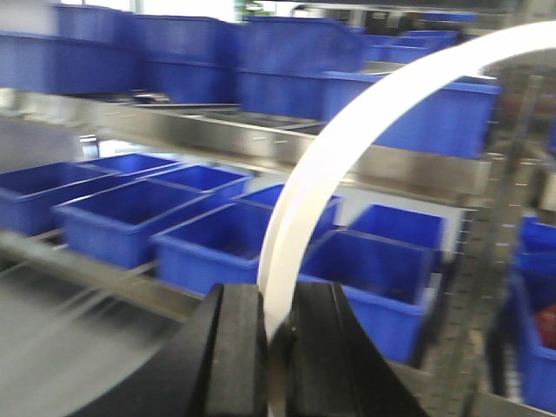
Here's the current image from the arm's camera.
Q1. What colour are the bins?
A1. The bins are blue.

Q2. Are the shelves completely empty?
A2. No, they hold bins.

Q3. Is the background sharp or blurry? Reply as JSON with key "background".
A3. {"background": "blurry"}

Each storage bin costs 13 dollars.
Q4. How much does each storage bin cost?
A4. Each storage bin costs 13 dollars.

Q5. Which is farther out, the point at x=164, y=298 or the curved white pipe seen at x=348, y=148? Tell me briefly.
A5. The point at x=164, y=298 lies farther out.

